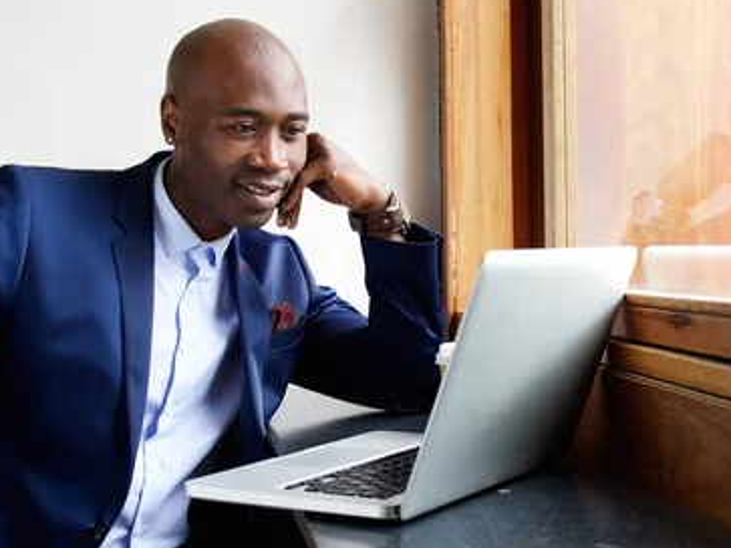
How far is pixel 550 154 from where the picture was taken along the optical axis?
6.89 ft

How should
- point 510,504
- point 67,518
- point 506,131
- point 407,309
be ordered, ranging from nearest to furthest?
point 510,504 < point 67,518 < point 407,309 < point 506,131

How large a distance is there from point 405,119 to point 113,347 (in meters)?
1.19

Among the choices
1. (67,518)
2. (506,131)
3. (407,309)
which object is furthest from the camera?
(506,131)

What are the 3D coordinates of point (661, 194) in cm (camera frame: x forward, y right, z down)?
(145, 44, -12)

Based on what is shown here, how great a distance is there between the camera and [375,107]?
230cm

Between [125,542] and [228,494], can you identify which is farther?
[125,542]

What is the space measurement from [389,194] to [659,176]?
424 millimetres

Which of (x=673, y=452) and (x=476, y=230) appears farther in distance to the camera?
(x=476, y=230)

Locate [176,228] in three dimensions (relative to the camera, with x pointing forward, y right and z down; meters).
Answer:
(1.45, -0.28, -0.07)

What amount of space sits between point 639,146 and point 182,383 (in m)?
0.83

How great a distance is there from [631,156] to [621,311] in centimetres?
55

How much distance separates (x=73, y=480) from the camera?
129 centimetres

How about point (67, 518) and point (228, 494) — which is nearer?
point (228, 494)

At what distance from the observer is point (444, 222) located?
7.23 ft

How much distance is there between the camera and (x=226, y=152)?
141 centimetres

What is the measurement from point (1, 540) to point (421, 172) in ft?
4.38

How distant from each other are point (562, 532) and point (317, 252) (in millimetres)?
1502

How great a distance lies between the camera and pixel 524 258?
0.88 m

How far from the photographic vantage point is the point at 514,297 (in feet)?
2.89

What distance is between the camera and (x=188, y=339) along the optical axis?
1.44 m

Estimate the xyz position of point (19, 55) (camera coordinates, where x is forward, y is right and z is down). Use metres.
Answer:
(2.22, -0.79, -0.50)

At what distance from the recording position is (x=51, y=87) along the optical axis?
88.1 inches
